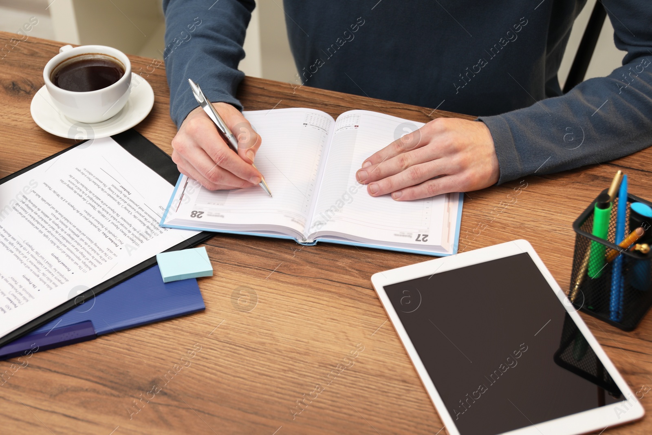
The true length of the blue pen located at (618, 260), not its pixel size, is 0.126 meters.
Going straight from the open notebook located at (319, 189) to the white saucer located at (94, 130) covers 0.266 meters.
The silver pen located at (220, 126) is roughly 0.010 meters across.
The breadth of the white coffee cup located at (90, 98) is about 0.085 meters.
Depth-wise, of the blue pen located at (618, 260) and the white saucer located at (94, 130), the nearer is the blue pen.
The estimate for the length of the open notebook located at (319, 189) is 0.287 meters.
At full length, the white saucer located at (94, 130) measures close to 0.134 meters.
